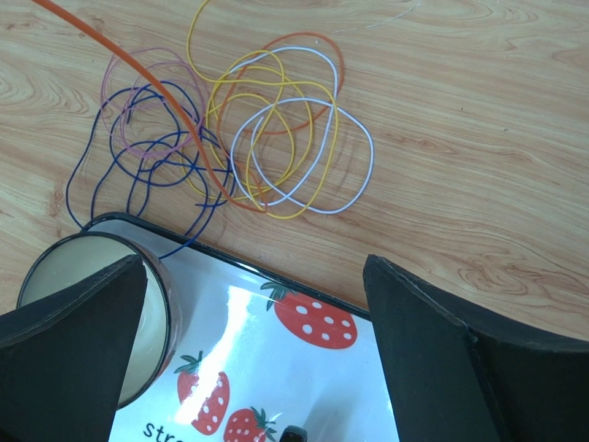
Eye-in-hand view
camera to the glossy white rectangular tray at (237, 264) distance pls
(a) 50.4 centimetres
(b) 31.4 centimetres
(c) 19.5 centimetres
(b)
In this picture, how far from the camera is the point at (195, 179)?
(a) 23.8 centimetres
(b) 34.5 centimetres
(b)
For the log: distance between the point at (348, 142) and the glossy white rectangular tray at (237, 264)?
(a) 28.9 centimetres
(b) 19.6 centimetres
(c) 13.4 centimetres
(c)
